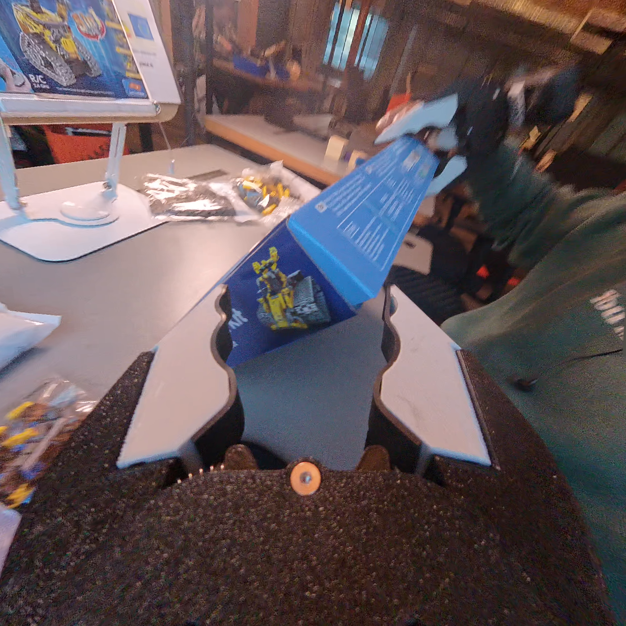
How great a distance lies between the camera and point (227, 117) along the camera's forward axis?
2.859 feet

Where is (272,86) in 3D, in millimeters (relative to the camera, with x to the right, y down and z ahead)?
(-474, -2642, 3065)

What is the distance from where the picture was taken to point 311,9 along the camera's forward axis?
3.718m

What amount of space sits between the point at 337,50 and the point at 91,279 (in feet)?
18.575

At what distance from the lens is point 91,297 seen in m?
0.317

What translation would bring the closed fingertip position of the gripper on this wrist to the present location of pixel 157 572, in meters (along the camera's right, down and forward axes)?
(-0.024, 0.055, -0.112)

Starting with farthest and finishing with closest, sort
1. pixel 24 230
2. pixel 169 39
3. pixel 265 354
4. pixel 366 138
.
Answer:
pixel 169 39 > pixel 366 138 > pixel 24 230 > pixel 265 354

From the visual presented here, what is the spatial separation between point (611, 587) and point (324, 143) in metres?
1.207

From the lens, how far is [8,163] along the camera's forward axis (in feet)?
1.024

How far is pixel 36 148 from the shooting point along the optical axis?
1651mm

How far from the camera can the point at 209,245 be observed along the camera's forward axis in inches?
18.07

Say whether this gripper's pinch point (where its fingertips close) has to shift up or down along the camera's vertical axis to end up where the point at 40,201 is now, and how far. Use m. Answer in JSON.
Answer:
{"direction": "up", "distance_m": 0.159}

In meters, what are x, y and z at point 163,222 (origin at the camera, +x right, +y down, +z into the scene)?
(-0.266, -0.160, 0.466)

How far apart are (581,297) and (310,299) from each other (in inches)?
12.57

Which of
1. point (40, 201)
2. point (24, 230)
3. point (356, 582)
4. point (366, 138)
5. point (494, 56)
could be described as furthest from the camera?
point (494, 56)

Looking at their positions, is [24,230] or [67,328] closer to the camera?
[67,328]

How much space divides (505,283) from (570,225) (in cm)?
88.7

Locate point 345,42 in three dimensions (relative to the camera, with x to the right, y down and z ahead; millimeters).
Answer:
(516, -4267, 4138)

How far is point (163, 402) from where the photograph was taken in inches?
2.81

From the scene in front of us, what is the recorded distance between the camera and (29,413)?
0.698 feet

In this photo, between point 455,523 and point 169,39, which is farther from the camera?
point 169,39

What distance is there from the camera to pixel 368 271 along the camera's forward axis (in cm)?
15.3

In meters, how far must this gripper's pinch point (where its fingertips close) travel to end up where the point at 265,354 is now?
0.198

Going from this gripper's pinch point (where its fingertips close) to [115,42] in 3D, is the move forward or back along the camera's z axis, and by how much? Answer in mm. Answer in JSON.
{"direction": "forward", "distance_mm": 181}

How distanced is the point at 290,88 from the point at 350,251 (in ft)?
13.426

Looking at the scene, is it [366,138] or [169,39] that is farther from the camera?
[169,39]

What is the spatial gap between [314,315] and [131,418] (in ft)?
0.371
